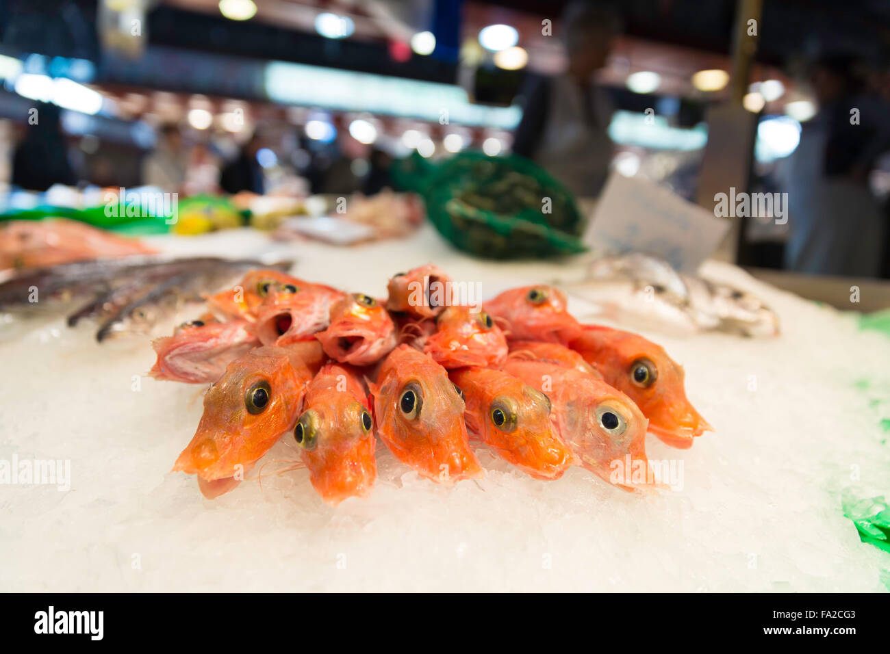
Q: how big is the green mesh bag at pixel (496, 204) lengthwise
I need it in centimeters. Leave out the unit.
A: 32.8
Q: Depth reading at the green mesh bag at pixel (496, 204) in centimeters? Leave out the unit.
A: 100.3
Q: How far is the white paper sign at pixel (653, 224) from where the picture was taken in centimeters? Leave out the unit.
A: 87.9
